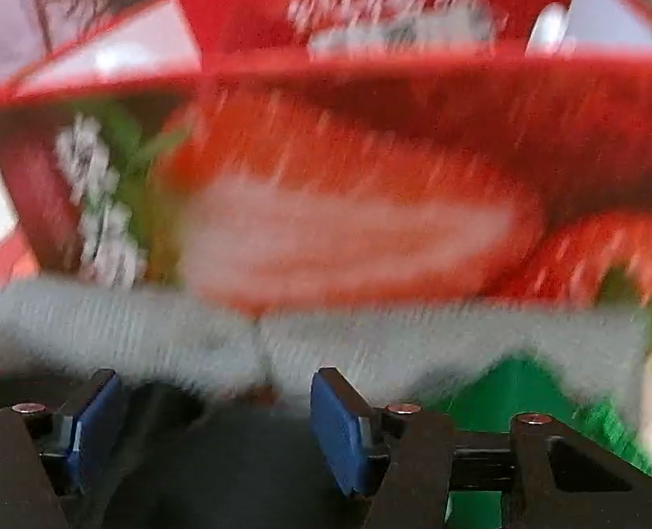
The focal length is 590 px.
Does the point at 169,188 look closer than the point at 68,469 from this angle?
No

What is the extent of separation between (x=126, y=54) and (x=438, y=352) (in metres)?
0.268

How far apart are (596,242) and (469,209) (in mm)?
49

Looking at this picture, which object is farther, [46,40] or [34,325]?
[46,40]

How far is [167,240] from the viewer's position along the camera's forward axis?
0.817 ft

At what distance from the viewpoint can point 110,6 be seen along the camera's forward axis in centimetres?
68.2

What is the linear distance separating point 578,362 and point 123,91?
7.42 inches

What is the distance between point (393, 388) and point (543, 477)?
133 millimetres

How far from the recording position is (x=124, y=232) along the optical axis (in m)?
0.252

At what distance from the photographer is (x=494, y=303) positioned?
0.741 ft

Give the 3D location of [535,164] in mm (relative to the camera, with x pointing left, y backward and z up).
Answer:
(-70, -189, 32)

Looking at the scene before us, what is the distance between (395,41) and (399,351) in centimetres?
25.1

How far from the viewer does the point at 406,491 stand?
0.242 ft

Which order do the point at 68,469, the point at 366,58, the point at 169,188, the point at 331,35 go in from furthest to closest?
the point at 331,35
the point at 169,188
the point at 366,58
the point at 68,469

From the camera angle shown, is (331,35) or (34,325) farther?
(331,35)

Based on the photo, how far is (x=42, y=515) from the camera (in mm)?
60

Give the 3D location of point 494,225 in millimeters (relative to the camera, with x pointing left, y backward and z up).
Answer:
(-60, -207, 13)

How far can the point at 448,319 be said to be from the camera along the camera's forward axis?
21.1 cm

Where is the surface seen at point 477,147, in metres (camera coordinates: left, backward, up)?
(-0.050, -0.191, 0.038)

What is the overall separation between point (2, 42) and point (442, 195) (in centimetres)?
80.5

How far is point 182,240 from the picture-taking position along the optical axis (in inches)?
9.72

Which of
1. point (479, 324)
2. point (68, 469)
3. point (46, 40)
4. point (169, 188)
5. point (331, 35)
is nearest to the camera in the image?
point (68, 469)

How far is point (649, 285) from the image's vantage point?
20.5 cm
